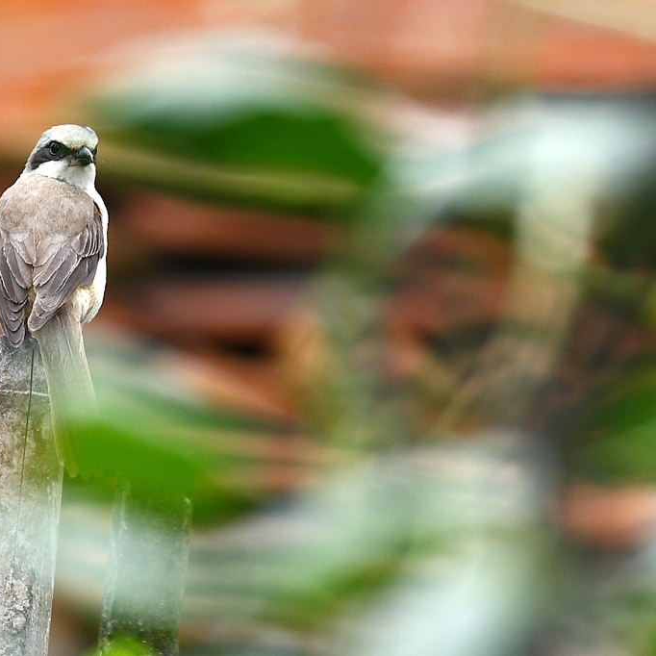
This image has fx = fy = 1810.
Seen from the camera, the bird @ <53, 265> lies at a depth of 88.4 cm.
